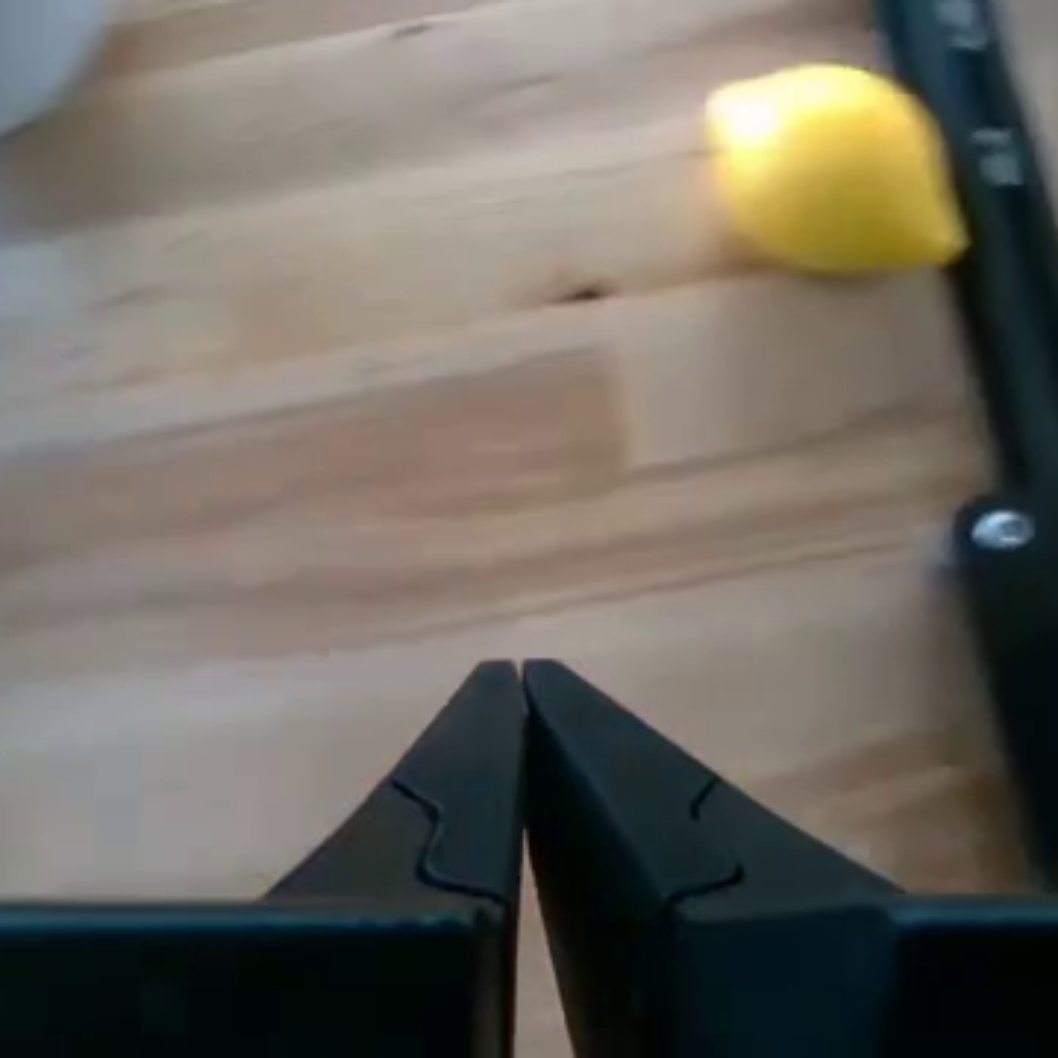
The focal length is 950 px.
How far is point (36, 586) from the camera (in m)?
0.247
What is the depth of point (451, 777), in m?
0.074
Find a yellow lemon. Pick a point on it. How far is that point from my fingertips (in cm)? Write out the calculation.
Where the fingertips would meet: at (534, 692), depth ≈ 10.9 cm
Yellow lemon: at (824, 133), depth ≈ 21.6 cm
Ahead = object depth - fingertip depth = 21.6 - 10.9 = 10.7 cm
Right of the fingertips ≈ 7.7 cm
Down from the fingertips ≈ -10.9 cm
Total distance = √(ahead² + right² + down²) = √(10.7² + 7.7² + (-10.9)²) = 17.1 cm
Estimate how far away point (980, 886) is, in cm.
22.3
